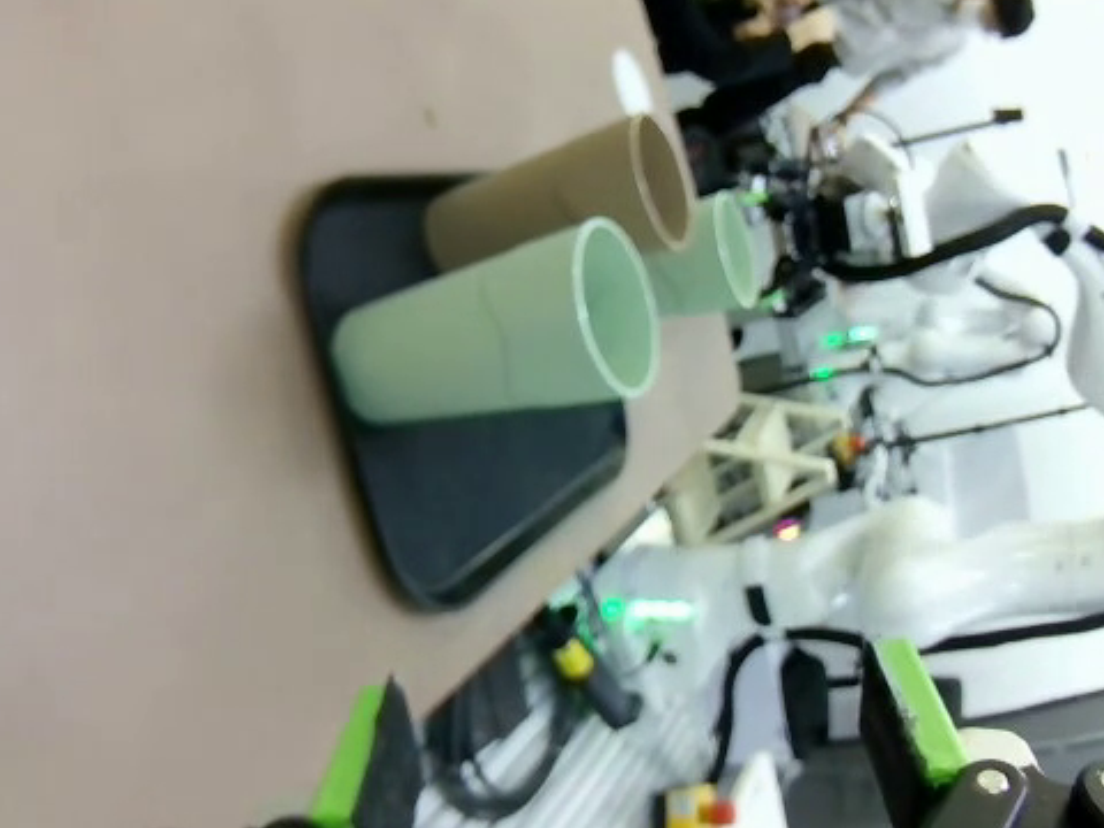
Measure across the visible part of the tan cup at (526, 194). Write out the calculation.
Real size ≈ 16.8 cm
Edges: (434, 203), (691, 179)
Size in pixels = √((691 − 434)² + (203 − 179)²) = 258 px
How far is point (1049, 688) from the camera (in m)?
2.78
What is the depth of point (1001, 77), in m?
2.84
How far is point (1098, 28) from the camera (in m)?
2.65
